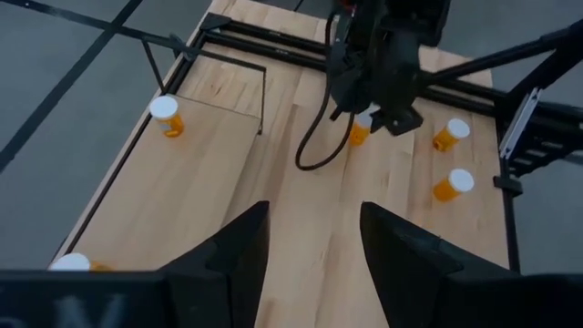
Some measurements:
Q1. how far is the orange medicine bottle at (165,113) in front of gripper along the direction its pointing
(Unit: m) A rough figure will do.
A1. 0.38 metres.

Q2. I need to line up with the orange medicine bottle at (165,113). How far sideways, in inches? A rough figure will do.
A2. Left by 9 inches.

